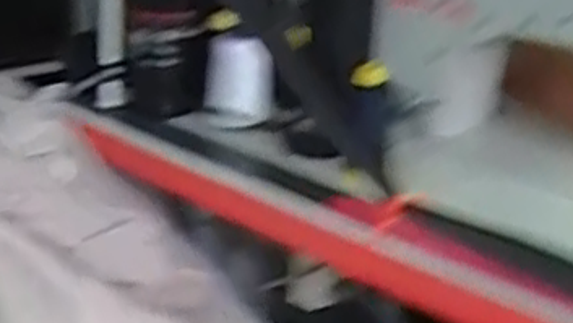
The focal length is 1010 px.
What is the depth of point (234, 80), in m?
1.12
